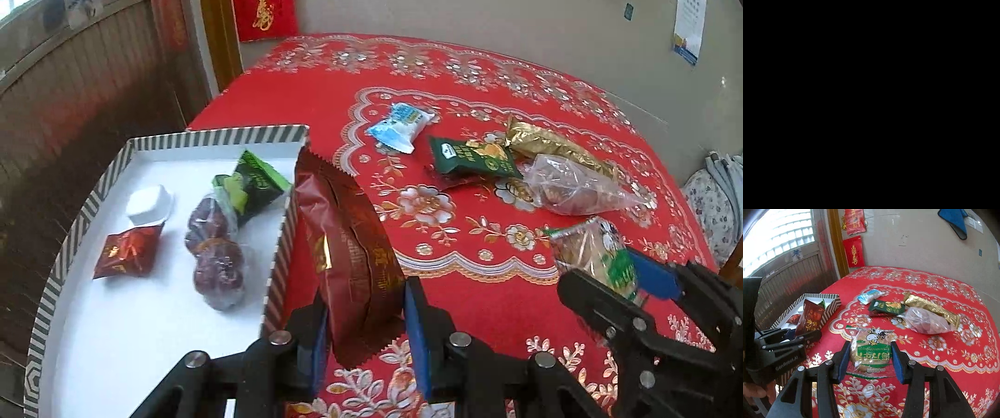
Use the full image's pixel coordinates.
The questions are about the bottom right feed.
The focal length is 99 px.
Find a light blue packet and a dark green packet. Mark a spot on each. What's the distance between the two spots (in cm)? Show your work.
Light blue packet: at (870, 296), depth ≈ 30.2 cm
Dark green packet: at (886, 307), depth ≈ 25.2 cm
Offset in the image plane ≈ 5.8 cm
Depth offset = 30.2 - 25.2 = 5.0 cm
Total distance = sqrt(offset in the image plane^2 + depth offset^2) = sqrt(5.8^2 + 5.0^2) = 7.7 cm
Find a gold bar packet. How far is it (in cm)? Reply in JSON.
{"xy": [930, 307], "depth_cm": 21.7}
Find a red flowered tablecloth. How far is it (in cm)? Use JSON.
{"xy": [943, 362], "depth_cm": 14.4}
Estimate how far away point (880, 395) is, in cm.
12.6
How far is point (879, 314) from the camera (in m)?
0.255
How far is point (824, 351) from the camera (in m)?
0.198
